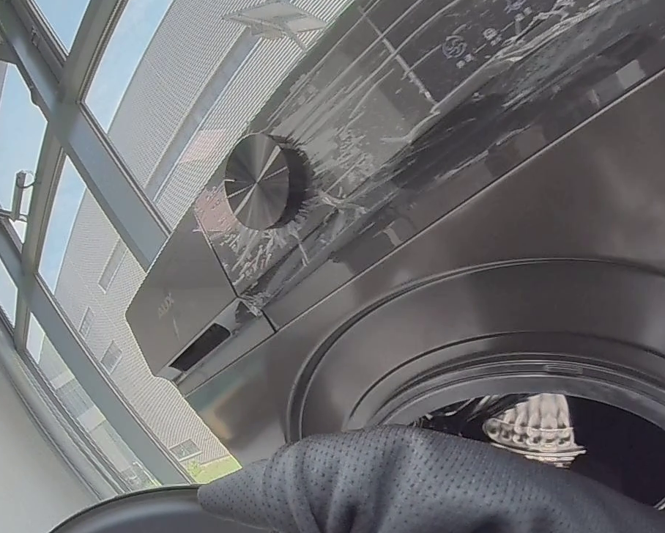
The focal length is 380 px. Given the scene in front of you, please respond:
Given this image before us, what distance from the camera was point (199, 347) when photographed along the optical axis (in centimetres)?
34.3

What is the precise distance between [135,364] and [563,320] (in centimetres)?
230.7

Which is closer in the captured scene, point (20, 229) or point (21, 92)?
point (21, 92)

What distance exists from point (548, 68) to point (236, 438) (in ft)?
1.403

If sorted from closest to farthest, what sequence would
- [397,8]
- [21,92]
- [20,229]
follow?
[397,8] < [21,92] < [20,229]

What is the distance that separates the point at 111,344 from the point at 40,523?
1.966 m

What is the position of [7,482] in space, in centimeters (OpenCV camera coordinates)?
(-277.2, 173.2, 225.3)

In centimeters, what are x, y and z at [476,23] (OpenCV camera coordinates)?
(6.5, -11.2, 15.4)

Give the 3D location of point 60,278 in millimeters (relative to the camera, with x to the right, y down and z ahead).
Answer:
(-1754, 33, 2138)

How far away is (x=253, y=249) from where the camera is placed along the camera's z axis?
0.859ft

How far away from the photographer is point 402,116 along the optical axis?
0.185m

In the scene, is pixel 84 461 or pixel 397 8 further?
pixel 84 461

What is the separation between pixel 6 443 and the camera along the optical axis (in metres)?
2.447

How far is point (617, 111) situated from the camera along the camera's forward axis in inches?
5.58

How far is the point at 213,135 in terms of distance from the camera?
48.60 inches

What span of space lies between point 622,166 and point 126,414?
279.1cm

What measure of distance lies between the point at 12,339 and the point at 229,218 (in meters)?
4.134

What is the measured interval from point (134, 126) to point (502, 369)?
1.608m

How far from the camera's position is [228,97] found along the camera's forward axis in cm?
116.0

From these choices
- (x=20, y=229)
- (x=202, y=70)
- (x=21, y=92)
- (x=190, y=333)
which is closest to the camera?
(x=190, y=333)

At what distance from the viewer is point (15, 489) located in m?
2.269

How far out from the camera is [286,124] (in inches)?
8.83
